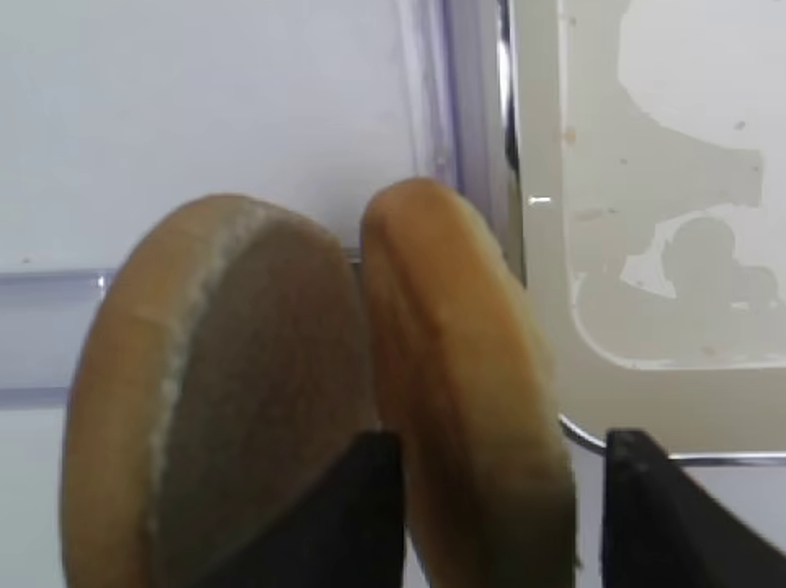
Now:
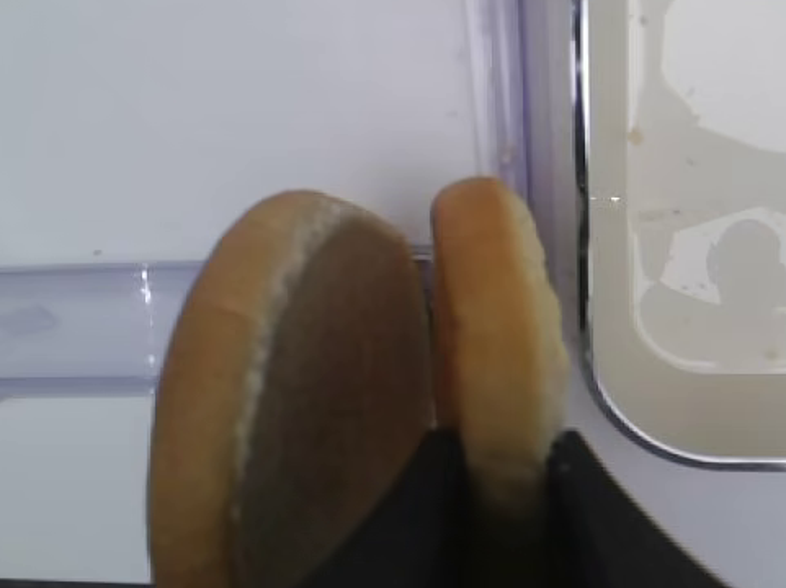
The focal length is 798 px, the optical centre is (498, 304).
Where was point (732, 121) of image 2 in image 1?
[664, 120]
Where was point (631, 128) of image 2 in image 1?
[565, 128]
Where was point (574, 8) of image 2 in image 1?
[501, 9]
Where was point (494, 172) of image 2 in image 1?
[431, 173]
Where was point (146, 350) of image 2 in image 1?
hidden
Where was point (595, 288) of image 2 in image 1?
[535, 288]
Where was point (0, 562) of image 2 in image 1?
out of view
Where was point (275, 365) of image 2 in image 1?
[193, 372]
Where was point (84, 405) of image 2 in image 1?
[17, 417]
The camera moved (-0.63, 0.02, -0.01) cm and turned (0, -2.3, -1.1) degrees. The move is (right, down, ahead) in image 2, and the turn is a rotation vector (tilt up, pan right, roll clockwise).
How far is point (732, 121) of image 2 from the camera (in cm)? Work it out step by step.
In image 1: (664, 120)
Lens distortion: small
Corrected for the turn = (664, 120) rotated by (0, 2.3, 1.1) degrees = (701, 122)
Parallax in x = 701 - 732 = -31 px
Pixels from centre = 701 - 498 = 203 px
Depth = (focal length * move right - pixels from centre * move ahead) / parallax = (798 * (-0.63) - 203 * (-0.01)) / (-31) = (-502.74 - (-2.03)) / (-31) = -500.71 / (-31) = 16.2 cm
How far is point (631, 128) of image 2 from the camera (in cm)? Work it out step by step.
In image 1: (565, 128)
Lens distortion: small
Corrected for the turn = (565, 128) rotated by (0, 2.3, 1.1) degrees = (601, 129)
Parallax in x = 601 - 631 = -30 px
Pixels from centre = 601 - 498 = 103 px
Depth = (focal length * move right - pixels from centre * move ahead) / parallax = (798 * (-0.63) - 103 * (-0.01)) / (-30) = (-502.74 - (-1.03)) / (-30) = -501.71 / (-30) = 16.7 cm
